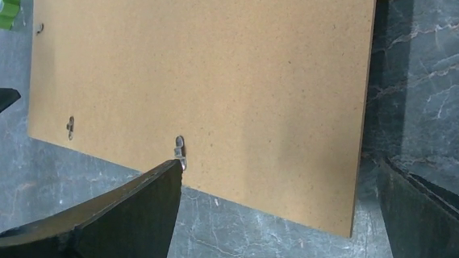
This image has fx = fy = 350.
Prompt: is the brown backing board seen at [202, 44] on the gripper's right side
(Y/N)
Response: N

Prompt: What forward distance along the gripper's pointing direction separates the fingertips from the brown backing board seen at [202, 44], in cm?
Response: 10.0 cm

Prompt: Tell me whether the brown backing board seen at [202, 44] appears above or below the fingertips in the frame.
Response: above

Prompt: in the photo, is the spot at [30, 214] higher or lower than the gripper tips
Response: lower

